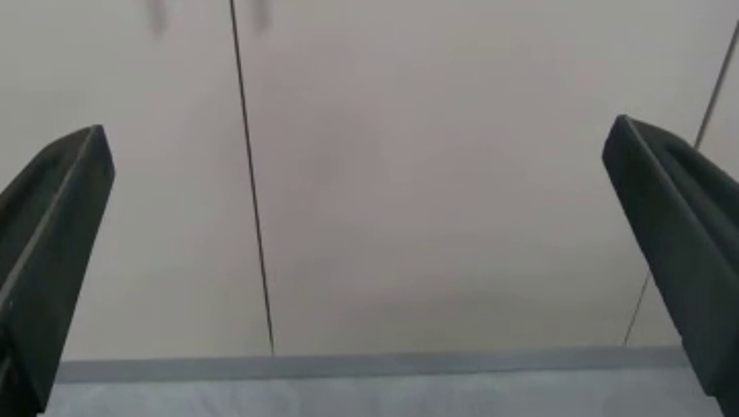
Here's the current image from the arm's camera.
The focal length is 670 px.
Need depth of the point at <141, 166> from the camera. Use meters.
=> 0.582 meters
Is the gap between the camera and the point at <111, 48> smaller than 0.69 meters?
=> yes
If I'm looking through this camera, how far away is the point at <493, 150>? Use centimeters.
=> 60.2 centimeters
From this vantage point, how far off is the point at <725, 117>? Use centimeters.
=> 59.7 centimeters
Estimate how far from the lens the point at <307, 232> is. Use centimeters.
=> 64.6 centimeters
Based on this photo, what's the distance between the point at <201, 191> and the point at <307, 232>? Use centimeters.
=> 11.0 centimeters
